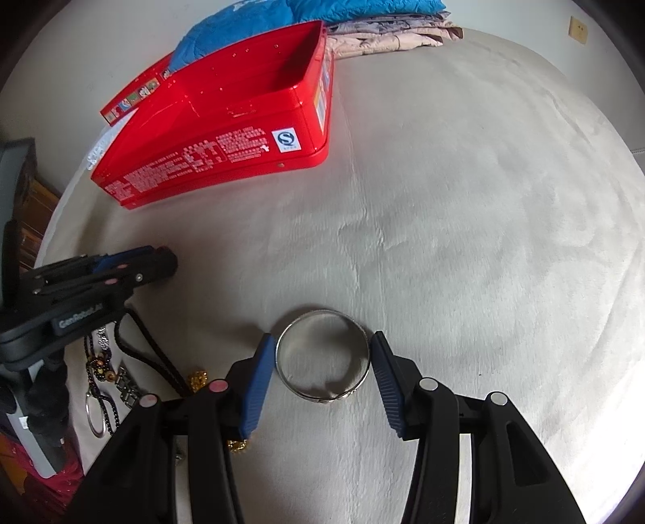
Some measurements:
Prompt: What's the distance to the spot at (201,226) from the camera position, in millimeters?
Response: 175 mm.

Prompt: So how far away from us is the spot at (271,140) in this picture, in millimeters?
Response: 148 mm.

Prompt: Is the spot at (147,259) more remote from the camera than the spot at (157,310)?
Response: No.

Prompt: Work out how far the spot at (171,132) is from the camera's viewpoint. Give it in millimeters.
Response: 131 mm.

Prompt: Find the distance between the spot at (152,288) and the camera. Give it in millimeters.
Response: 165 mm.

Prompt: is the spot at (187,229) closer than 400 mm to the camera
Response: Yes.

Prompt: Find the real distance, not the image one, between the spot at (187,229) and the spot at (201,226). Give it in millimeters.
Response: 16 mm.

